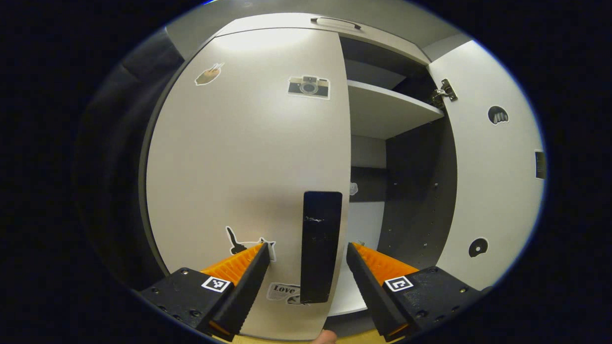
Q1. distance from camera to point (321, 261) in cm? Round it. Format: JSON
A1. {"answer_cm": 12}

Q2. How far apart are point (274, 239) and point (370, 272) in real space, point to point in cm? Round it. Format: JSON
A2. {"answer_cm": 10}

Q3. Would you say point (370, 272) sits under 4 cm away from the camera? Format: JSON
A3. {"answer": false}

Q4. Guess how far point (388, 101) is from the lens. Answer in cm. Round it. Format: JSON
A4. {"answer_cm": 23}

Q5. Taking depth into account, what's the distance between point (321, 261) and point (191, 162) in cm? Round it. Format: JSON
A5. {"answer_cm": 17}

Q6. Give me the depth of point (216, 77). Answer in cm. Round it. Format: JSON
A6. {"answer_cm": 15}

